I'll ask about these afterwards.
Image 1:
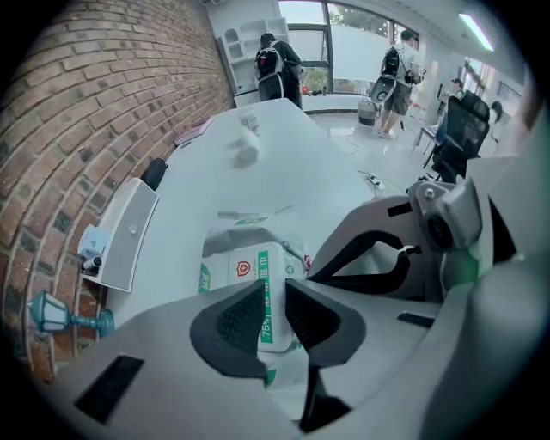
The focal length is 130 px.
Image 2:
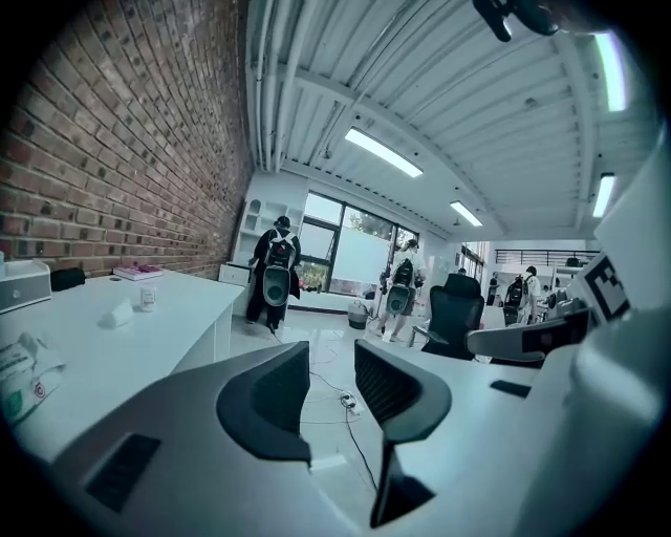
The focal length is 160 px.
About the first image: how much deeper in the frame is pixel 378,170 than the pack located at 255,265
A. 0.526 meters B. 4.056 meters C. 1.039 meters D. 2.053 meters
C
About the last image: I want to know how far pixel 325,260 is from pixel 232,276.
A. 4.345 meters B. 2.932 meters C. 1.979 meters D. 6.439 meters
C
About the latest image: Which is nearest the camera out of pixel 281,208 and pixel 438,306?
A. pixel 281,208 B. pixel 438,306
B
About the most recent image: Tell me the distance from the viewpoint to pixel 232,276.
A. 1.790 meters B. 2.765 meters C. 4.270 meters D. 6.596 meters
A
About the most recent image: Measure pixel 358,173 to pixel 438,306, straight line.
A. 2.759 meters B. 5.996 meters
A
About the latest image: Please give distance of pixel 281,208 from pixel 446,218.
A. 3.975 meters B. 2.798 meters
A
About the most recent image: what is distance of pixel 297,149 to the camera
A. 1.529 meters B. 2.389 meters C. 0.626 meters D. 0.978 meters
B
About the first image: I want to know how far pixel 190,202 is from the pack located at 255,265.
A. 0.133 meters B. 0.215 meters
B
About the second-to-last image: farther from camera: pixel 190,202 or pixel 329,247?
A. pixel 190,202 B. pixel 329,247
A
